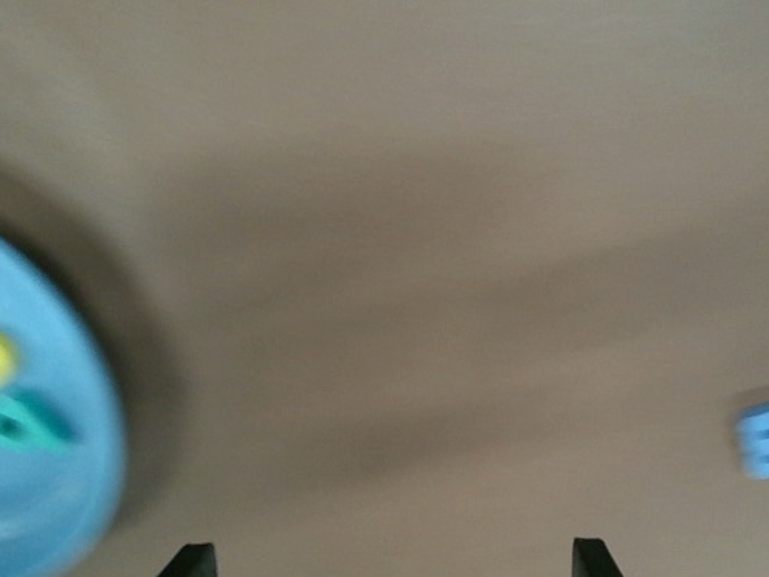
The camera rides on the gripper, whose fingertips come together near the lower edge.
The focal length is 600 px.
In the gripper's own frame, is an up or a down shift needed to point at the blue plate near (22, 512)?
Down.

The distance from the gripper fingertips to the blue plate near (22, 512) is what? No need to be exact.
21 cm.

